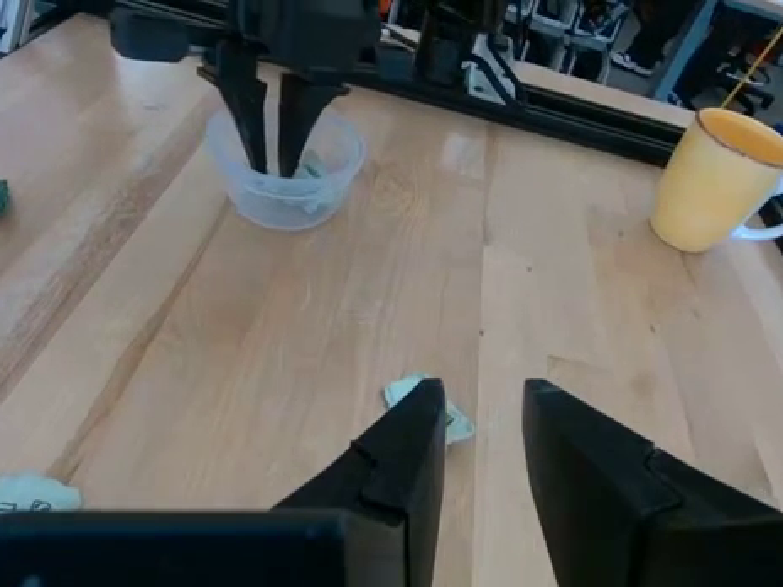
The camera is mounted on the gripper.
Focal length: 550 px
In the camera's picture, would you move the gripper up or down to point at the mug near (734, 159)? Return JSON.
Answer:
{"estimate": "up"}
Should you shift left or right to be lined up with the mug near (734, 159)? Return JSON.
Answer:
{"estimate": "right"}
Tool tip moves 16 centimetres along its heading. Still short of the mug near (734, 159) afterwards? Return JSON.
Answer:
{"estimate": true}
